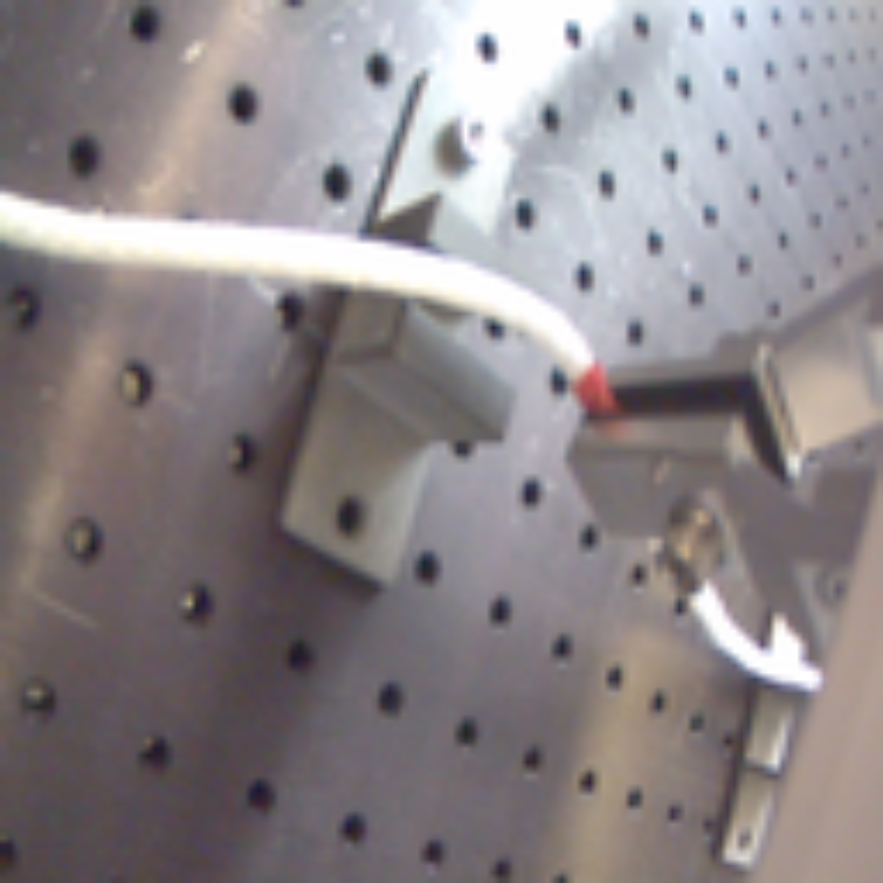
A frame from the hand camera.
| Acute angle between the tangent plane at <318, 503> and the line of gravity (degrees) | 90 |
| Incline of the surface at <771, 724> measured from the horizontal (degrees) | 1 |
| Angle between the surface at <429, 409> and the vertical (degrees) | 2 |
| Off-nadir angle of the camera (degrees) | 35 |
